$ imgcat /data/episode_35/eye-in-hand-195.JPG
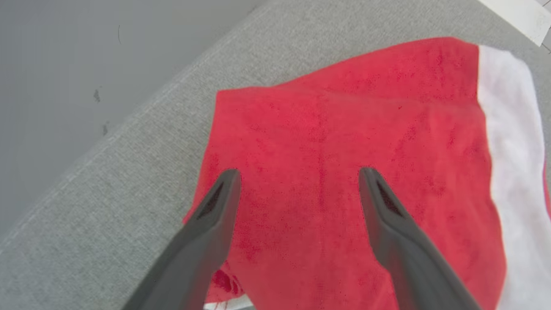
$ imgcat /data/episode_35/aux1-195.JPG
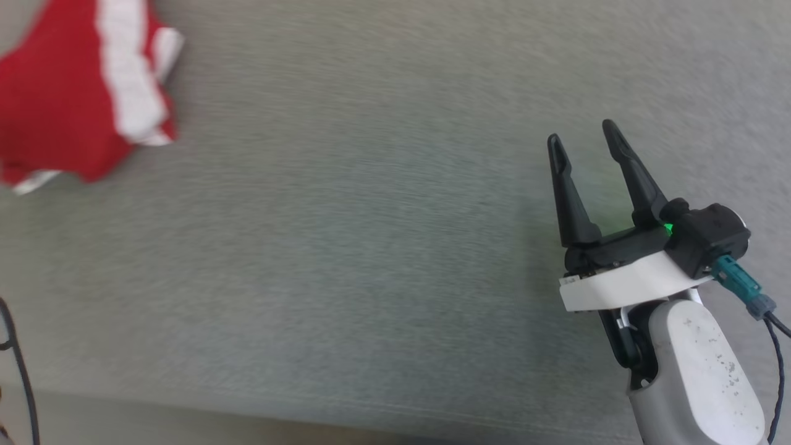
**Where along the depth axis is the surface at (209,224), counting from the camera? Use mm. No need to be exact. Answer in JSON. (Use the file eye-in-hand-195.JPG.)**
{"answer_mm": 81}

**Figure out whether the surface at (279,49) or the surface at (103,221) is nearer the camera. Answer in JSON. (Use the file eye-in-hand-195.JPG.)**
{"answer": "surface at (103,221)"}

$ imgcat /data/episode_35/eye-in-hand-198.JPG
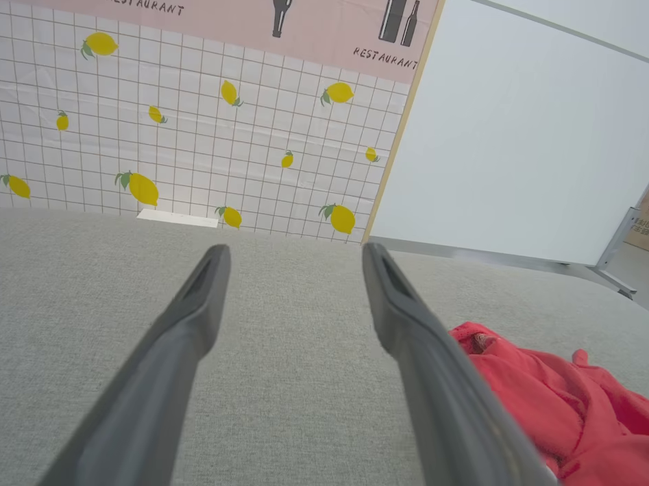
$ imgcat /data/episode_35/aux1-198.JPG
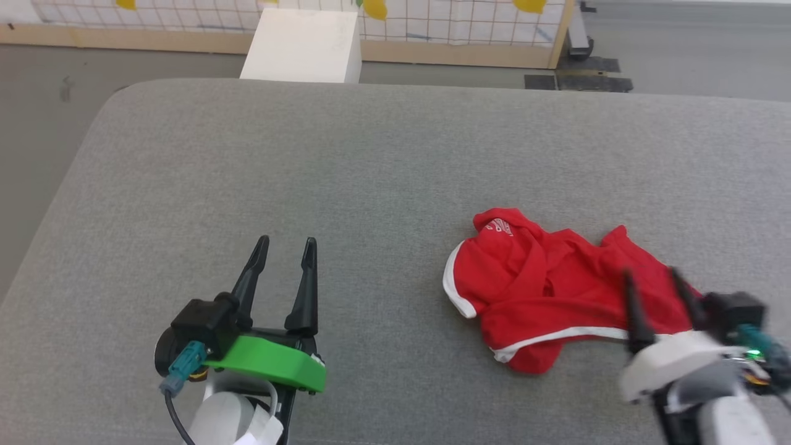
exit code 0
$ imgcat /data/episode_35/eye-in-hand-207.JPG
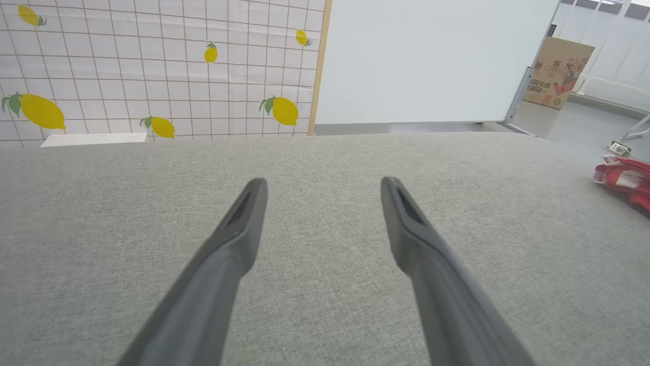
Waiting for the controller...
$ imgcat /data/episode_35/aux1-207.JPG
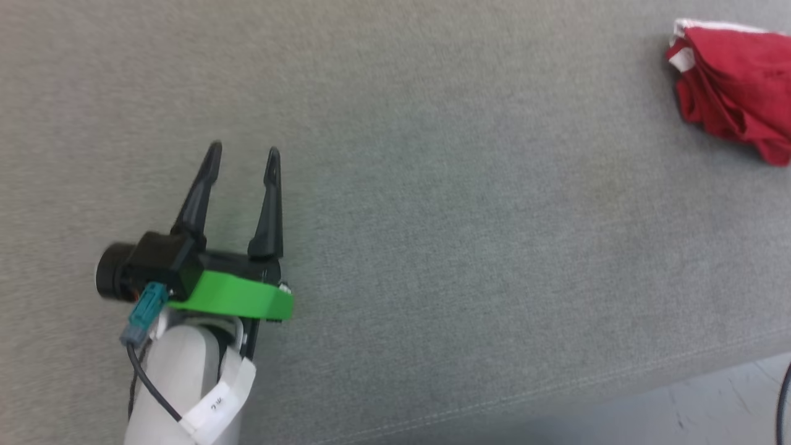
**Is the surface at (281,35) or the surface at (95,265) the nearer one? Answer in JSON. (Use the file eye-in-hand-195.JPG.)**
{"answer": "surface at (95,265)"}

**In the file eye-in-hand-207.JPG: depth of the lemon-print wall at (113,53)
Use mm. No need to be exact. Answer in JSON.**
{"answer_mm": 602}

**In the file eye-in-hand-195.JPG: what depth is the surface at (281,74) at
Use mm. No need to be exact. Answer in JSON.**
{"answer_mm": 211}

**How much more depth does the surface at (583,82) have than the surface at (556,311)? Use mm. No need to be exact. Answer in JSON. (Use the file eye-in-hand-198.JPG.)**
{"answer_mm": 686}

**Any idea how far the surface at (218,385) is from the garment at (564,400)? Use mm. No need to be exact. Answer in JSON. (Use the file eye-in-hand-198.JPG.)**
{"answer_mm": 236}

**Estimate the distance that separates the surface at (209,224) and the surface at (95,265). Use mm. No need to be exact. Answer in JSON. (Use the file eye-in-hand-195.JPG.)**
{"answer_mm": 142}

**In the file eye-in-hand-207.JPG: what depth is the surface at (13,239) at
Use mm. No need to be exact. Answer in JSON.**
{"answer_mm": 158}

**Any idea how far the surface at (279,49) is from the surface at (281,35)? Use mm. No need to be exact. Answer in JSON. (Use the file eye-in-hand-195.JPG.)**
{"answer_mm": 10}

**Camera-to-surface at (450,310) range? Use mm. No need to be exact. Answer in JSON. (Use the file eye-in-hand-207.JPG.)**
{"answer_mm": 65}

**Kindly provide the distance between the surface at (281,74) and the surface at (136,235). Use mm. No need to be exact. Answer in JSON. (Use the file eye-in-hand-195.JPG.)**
{"answer_mm": 141}

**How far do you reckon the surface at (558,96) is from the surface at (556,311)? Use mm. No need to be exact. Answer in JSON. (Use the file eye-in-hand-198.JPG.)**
{"answer_mm": 1018}

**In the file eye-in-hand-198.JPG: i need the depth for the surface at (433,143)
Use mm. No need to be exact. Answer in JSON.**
{"answer_mm": 1164}

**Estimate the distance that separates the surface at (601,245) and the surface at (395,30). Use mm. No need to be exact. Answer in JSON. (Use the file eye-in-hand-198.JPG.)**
{"answer_mm": 1346}

